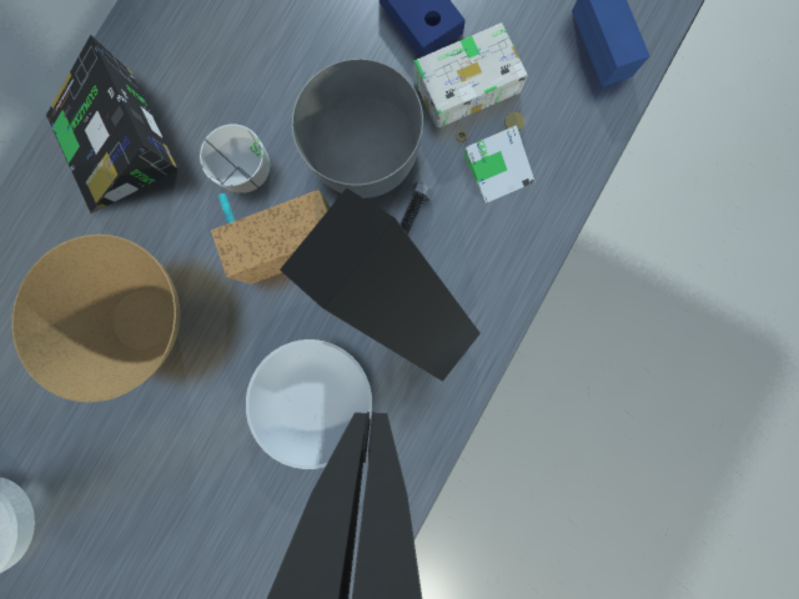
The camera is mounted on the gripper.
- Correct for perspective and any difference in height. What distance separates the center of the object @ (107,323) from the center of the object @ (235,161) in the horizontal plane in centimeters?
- 18 cm
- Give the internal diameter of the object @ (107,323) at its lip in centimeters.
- 13 cm
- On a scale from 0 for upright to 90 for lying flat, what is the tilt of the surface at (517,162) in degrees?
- 72°
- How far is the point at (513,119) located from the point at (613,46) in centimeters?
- 10 cm
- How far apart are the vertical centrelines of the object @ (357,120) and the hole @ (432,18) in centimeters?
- 14 cm
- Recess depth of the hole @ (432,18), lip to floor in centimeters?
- 2 cm
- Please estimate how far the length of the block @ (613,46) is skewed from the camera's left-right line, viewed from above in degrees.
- 71°
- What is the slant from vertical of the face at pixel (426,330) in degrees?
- 26°
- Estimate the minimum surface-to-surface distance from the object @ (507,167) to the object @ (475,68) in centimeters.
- 3 cm
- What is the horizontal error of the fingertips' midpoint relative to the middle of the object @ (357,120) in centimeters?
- 21 cm
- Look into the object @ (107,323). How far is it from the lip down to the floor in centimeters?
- 6 cm
